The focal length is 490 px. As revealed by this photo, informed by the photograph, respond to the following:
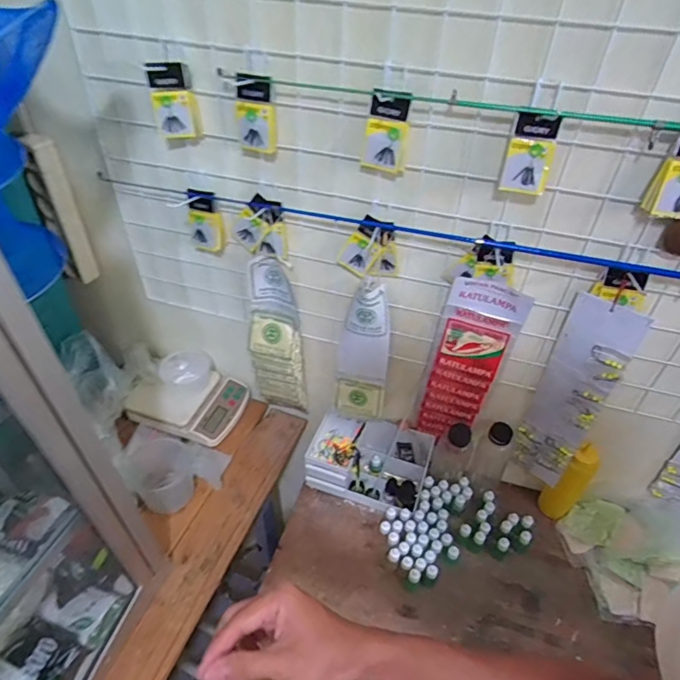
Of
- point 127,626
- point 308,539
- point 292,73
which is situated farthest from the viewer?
point 308,539

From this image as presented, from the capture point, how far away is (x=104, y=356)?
35.67 inches

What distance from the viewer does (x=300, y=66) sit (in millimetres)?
607

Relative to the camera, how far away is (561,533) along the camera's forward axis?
36.31 inches

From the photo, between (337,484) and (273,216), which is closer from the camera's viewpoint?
(273,216)

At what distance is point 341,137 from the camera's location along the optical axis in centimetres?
64.9

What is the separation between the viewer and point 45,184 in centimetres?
80.8

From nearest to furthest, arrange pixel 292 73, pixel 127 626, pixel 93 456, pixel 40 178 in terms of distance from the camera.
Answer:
pixel 93 456 < pixel 292 73 < pixel 127 626 < pixel 40 178

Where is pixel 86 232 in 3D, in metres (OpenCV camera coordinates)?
(-0.457, -0.193, 0.885)

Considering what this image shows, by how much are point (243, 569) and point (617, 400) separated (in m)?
1.038

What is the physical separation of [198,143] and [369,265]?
0.312 m

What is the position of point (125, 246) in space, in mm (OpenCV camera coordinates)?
(-389, -170, 889)

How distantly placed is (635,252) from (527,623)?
0.622m

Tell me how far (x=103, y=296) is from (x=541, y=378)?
83.1cm

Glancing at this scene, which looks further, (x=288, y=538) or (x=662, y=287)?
(x=288, y=538)

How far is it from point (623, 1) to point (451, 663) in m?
0.681

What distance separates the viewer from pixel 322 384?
3.342 ft

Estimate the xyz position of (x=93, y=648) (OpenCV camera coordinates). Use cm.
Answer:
(-33.3, 41.6, 66.3)

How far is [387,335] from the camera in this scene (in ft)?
2.685

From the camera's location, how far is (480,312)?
0.744 m

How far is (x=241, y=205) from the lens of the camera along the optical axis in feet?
2.462

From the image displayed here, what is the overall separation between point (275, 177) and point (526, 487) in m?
0.772

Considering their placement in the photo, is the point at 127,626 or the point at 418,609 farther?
the point at 418,609
